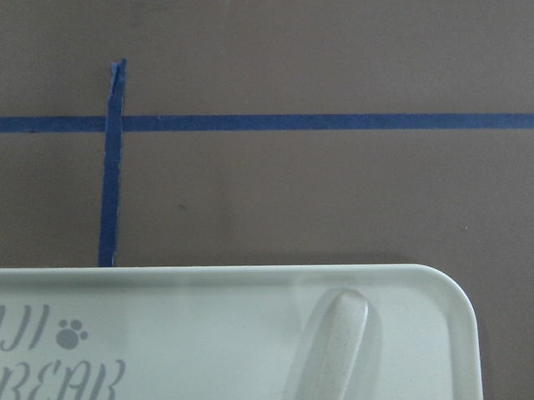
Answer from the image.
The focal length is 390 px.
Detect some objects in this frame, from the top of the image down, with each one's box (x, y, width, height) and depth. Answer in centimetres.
1. blue tape: [98, 59, 28, 208]; 23.0 cm
2. blue tape: [0, 113, 534, 19]; 23.7 cm
3. white tray: [0, 265, 482, 135]; 21.2 cm

